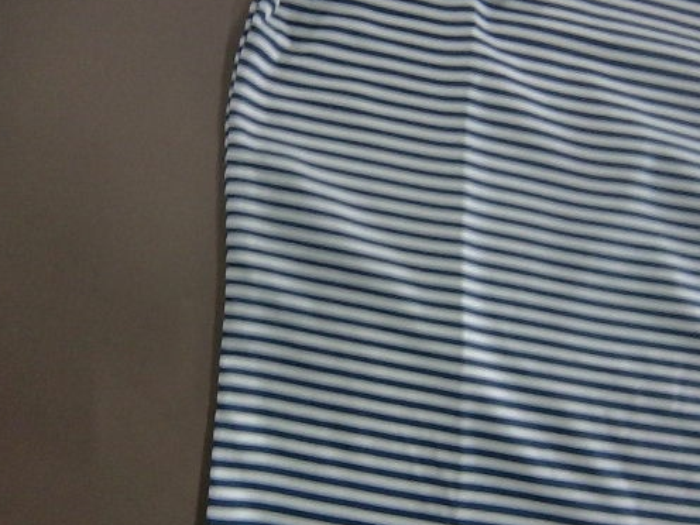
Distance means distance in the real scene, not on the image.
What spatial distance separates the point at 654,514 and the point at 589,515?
0.084ft

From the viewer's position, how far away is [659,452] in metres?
0.24

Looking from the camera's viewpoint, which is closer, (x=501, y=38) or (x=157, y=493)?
(x=157, y=493)

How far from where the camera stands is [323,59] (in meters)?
0.24

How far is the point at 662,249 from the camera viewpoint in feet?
0.83

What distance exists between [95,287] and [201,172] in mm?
53

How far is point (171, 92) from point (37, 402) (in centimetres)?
11.5

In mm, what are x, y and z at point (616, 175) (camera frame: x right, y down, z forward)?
(103, -34, 255)

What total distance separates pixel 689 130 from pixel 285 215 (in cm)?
16.4

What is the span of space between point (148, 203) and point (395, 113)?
0.10 m

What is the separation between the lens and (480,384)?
9.23 inches

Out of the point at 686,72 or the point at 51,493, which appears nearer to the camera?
the point at 51,493

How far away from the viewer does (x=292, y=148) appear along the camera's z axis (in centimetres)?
23.7

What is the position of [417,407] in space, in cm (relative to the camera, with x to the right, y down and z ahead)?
(2.4, 5.1, 23.2)

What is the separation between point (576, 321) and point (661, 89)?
0.331 feet

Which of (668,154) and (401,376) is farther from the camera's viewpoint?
(668,154)

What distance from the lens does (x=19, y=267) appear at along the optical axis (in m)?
0.22

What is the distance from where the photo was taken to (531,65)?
0.26 m

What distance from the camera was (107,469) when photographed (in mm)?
214

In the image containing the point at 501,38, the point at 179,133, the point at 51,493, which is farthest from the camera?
the point at 501,38

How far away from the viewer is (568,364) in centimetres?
24.2

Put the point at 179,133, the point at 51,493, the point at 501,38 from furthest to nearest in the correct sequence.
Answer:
1. the point at 501,38
2. the point at 179,133
3. the point at 51,493

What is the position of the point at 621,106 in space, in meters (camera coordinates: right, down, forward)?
(0.107, -0.062, 0.260)
